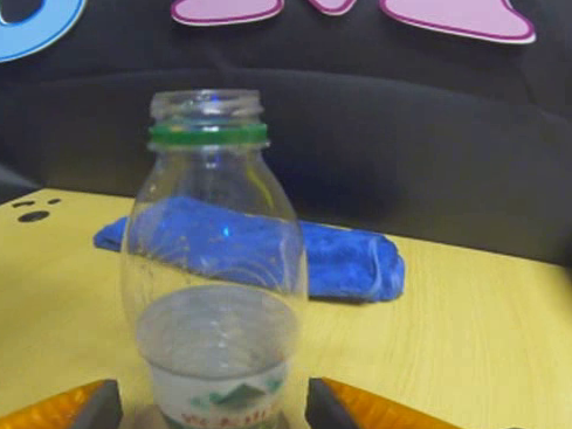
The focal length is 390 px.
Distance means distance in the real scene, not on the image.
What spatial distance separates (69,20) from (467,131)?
19.97 inches

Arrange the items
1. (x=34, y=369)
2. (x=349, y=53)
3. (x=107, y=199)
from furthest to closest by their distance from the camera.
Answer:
(x=107, y=199) → (x=349, y=53) → (x=34, y=369)

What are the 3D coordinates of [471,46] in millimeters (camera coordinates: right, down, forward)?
(212, -215, 349)

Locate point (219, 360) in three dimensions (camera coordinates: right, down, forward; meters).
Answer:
(-0.022, 0.058, 0.125)

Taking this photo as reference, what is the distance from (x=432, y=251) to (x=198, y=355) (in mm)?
411

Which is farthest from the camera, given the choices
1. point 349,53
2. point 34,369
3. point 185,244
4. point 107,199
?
point 107,199

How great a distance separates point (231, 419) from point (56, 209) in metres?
0.530

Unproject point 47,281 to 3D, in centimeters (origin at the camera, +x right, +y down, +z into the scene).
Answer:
(-24.1, 7.0, 33.3)

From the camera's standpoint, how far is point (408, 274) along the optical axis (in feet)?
1.336

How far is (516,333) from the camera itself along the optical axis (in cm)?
31.4

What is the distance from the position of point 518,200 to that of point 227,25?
0.416 meters

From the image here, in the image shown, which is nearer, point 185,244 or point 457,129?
point 185,244

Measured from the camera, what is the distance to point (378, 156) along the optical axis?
45.0 centimetres

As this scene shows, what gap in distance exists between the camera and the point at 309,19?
0.371 metres

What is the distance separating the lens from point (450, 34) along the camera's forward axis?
345mm

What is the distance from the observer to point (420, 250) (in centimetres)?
46.8

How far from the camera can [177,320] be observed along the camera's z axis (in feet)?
0.395

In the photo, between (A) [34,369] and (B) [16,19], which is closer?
(A) [34,369]

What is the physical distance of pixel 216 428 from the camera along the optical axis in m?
0.140

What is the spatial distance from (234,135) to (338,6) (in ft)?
1.046

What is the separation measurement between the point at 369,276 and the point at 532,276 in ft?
0.915

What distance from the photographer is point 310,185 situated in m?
0.493

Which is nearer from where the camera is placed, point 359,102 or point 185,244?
point 185,244
